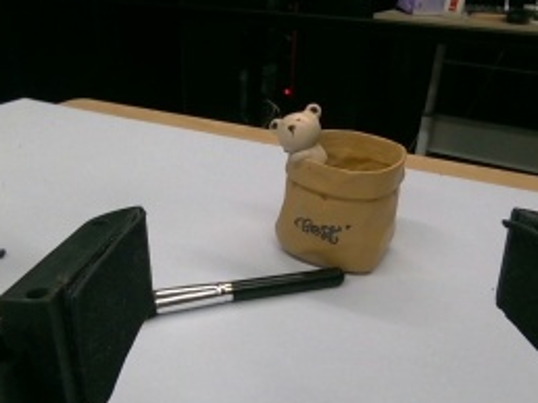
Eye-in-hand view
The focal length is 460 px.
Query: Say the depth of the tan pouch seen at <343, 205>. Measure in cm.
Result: The tan pouch seen at <343, 205> sits about 28.1 centimetres away.
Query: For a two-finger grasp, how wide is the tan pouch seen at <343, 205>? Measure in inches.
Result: About 2.8 inches across.
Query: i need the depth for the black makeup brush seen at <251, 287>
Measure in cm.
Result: 28.0 centimetres from the camera.
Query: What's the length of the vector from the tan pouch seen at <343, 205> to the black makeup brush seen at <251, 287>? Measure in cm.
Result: The distance is about 7.6 centimetres.
